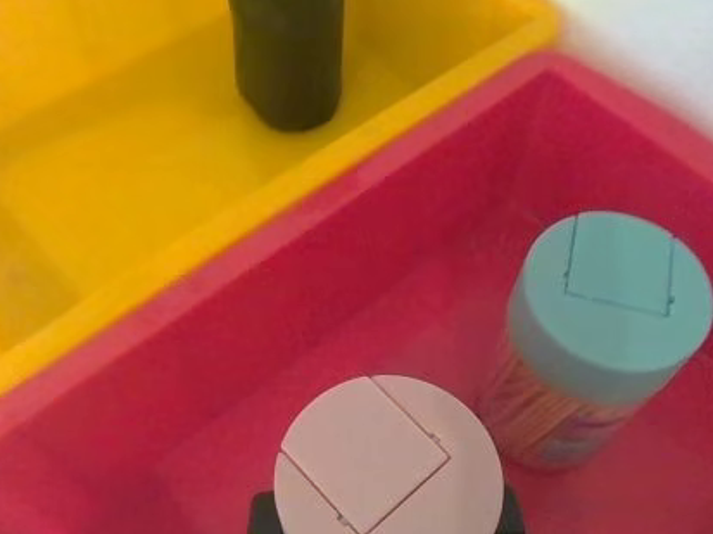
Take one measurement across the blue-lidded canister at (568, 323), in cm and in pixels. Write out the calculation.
Physical size ≈ 4.7 cm
Edge pixels: (519, 274), (645, 400)
Size in pixels = √((645 − 519)² + (400 − 274)²) = 178 px
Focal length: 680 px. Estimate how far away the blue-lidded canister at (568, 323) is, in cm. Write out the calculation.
Distance from the camera = focal length × physical size / size in pixels = 680 × 4.7 / 178 = 18.0 cm
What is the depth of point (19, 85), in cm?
28.9
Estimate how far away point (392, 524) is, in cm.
15.2
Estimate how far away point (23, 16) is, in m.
0.27
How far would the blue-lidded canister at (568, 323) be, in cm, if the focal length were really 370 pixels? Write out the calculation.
Distance from the camera = focal length × physical size / size in pixels = 370 × 4.7 / 178 = 9.8 cm
